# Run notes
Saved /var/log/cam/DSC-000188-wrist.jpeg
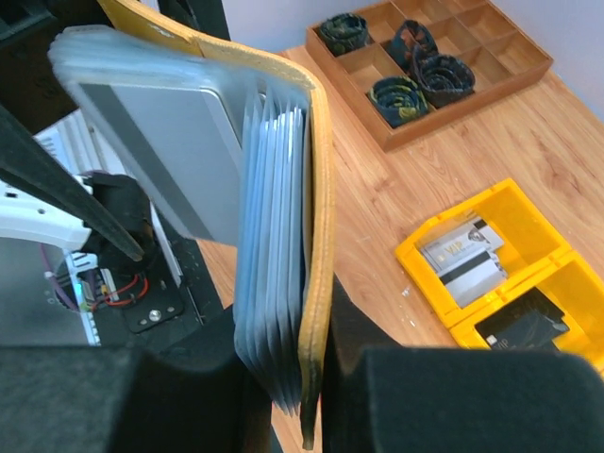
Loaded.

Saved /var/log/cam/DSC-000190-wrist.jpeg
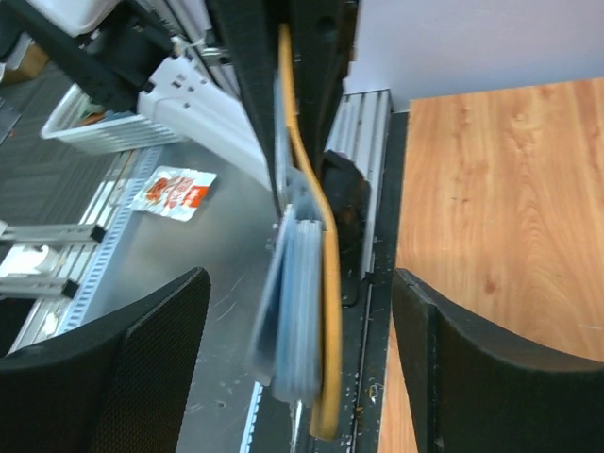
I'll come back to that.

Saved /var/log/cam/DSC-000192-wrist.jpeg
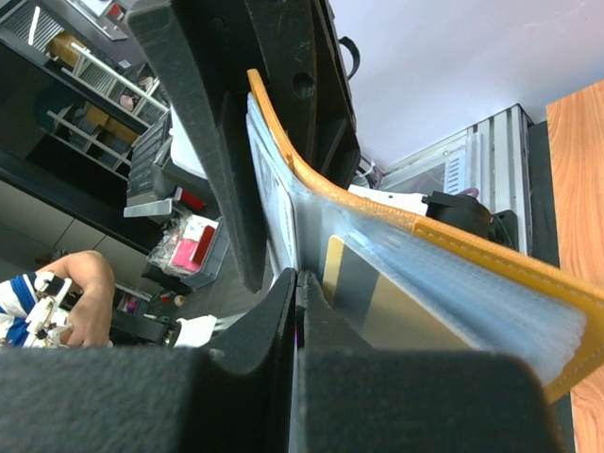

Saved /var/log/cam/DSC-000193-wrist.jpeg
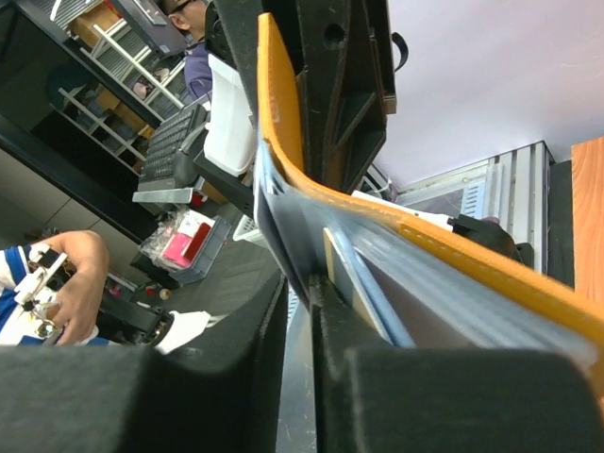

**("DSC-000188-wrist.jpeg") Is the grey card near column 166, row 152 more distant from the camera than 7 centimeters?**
Yes.

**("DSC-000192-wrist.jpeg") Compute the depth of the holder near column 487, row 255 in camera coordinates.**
Seen from the camera, the holder near column 487, row 255 lies at a depth of 9.8 centimeters.

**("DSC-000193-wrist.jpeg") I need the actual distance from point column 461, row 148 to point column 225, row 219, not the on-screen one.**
distance from point column 461, row 148 to point column 225, row 219 is roughly 342.5 centimeters

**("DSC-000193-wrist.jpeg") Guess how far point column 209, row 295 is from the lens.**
From the lens, point column 209, row 295 is about 324.2 centimeters away.

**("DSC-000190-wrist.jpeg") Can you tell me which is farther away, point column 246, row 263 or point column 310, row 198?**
Depth comparison of point column 246, row 263 and point column 310, row 198: the farther is point column 246, row 263.

